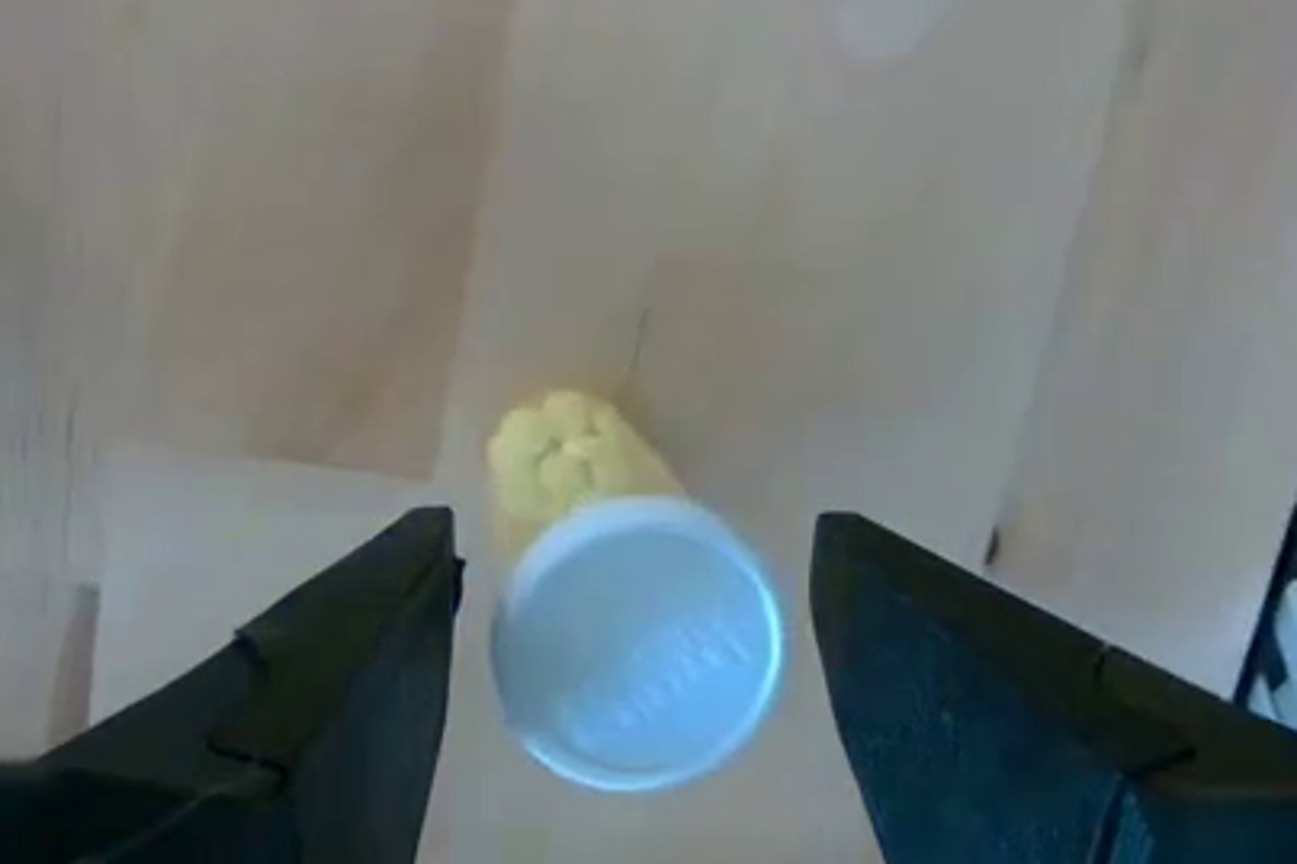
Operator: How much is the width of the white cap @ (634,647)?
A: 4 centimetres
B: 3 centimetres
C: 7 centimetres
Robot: B
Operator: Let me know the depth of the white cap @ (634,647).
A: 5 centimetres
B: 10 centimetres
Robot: B
